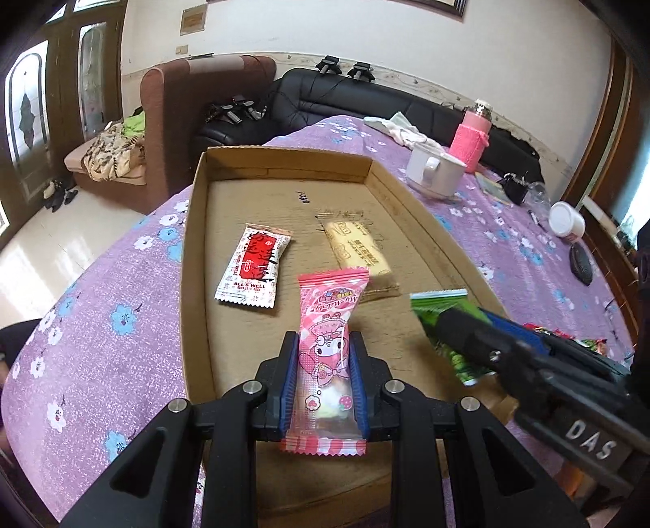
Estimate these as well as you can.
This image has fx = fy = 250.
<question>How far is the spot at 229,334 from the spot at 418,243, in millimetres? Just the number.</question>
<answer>193</answer>
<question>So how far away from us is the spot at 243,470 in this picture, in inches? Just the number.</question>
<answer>1.8</answer>
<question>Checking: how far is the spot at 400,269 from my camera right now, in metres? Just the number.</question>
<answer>0.212</answer>
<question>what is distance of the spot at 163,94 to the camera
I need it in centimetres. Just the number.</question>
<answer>70.8</answer>
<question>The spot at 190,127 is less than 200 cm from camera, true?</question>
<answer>Yes</answer>
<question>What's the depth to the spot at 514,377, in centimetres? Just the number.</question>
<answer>6.7</answer>
